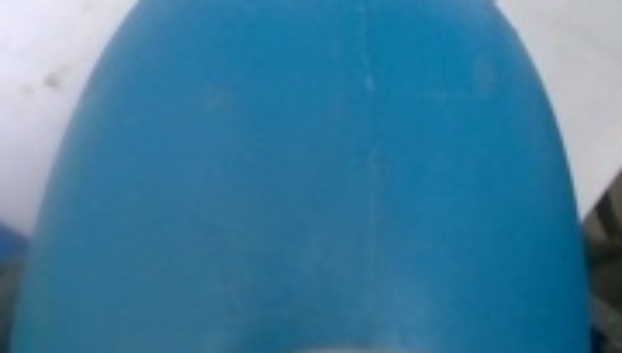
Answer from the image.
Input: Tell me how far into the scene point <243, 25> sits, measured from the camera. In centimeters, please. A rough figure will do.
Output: Depth: 9 centimeters.
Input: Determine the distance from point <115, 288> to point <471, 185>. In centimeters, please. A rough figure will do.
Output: approx 4 centimeters
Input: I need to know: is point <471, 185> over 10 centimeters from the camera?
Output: No.
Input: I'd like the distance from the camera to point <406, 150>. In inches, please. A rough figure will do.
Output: Its depth is about 3 inches.
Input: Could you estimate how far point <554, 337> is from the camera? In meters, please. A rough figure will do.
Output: It's 0.08 meters away.
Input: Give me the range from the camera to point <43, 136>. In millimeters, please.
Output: Somewhere near 369 millimeters.
